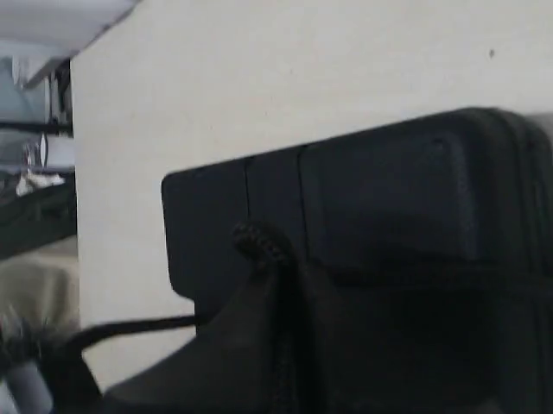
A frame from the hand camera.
Hey, which is nearer the camera, the spot at pixel (375, 191) or the spot at pixel (62, 28)? -> The spot at pixel (375, 191).
What is the depth value of the spot at pixel (297, 116)? -> 272 mm.
Can you tell if the spot at pixel (30, 160) is closer to the camera than the spot at pixel (451, 121)? (yes/no) -> No.
